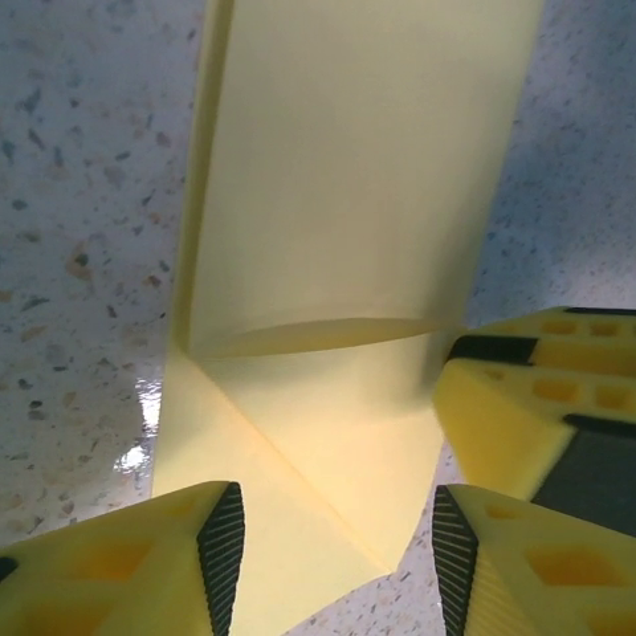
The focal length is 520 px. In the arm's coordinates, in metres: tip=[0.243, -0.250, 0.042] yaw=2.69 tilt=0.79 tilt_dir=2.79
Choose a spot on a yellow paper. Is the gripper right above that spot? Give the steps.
Yellow paper: pixel (353, 122)
Going straight down, the gripper lands at: (235, 431)
Gap right in the picture ~ 0.035 m
Gap up in the picture ~ 0.063 m
Picture right, in the arm's axes = (cos(yaw), sin(yaw)) = (cos(2.69), sin(2.69)) = (-0.900, 0.436)
Picture up, in the arm's axes = (-sin(yaw), cos(yaw)) = (-0.436, -0.900)
Move = gap right * picture right + gap up * picture up = 0.035 * (-0.900, 0.436) + 0.063 * (-0.436, -0.900) = (-0.059, -0.041) m
Target = tip + move = (0.243, -0.250) + (-0.059, -0.041) = (0.184, -0.291) m
Length of the move = sqrt((-0.059)**2 + (-0.041)**2) = 0.072 m
Lined up (within 0.02 m)? 0.072 >= 0.02, so no
